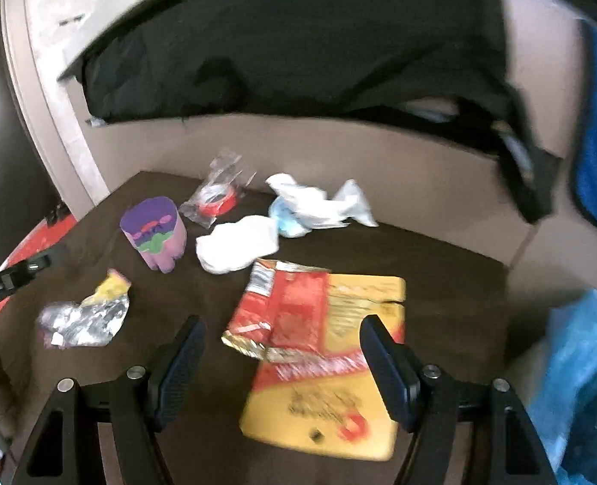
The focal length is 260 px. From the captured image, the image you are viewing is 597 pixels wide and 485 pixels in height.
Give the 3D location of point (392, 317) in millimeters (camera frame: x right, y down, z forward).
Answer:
(74, 58, 191)

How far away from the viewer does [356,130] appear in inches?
8.80

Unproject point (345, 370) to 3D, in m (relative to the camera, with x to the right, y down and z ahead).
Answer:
(0.033, 0.087, 0.165)

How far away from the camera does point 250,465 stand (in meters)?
0.120

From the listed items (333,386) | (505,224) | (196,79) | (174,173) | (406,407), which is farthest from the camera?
(174,173)

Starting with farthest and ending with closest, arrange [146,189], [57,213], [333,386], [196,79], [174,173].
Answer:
[57,213] → [174,173] → [146,189] → [196,79] → [333,386]

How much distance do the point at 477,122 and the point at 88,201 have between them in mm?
879

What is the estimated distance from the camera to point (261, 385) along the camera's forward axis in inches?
6.31

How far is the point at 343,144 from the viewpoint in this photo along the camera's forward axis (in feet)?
0.786

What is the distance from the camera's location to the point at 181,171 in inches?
15.55

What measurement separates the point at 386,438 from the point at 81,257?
0.393 m

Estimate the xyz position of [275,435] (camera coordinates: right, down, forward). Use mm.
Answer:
(-13, 122, 135)

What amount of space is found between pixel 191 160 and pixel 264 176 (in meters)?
0.139

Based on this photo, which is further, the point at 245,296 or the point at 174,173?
the point at 174,173

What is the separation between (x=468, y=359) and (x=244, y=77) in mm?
311

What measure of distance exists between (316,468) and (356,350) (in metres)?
0.088

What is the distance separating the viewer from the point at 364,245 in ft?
0.815

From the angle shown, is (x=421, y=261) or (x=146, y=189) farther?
(x=146, y=189)

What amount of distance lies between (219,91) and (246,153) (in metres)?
0.088

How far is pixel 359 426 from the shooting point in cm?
13.5

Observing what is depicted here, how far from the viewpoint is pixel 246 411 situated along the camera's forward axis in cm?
14.7

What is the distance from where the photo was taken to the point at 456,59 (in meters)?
0.126

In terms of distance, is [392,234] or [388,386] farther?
[392,234]
